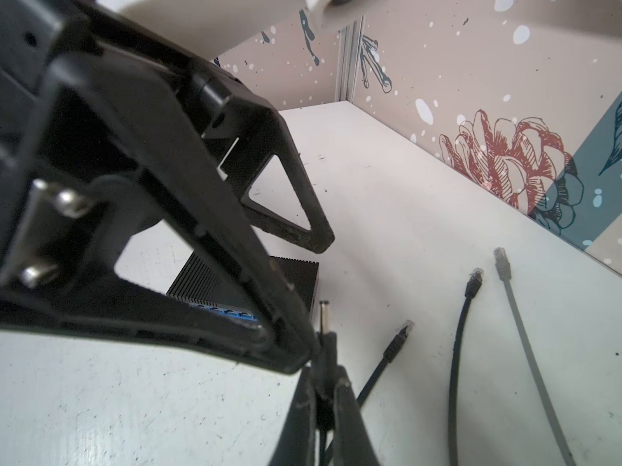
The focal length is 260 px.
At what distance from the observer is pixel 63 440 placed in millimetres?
205

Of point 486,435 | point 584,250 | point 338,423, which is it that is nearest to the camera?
point 338,423

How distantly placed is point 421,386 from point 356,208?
0.238 m

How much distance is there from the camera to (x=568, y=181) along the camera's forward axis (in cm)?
37.9

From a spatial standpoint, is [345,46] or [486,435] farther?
[345,46]

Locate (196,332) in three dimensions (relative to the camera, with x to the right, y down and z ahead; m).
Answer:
(-0.031, 0.026, 0.075)

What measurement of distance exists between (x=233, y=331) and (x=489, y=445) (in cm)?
24.5

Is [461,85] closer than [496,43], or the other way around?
[496,43]

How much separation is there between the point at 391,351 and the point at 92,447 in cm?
24.3

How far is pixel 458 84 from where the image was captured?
1.595 ft

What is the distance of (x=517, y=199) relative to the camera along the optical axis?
0.446m

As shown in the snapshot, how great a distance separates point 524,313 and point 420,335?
13.0cm

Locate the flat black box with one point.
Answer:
(299, 277)

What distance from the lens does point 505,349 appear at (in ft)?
0.840

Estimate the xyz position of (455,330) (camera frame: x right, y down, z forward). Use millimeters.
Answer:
(152, 96, 269)

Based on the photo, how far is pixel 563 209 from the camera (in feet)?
1.292

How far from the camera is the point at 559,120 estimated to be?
37.1 cm

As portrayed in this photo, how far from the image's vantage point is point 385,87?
64.2 cm

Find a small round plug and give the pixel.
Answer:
[322, 317]
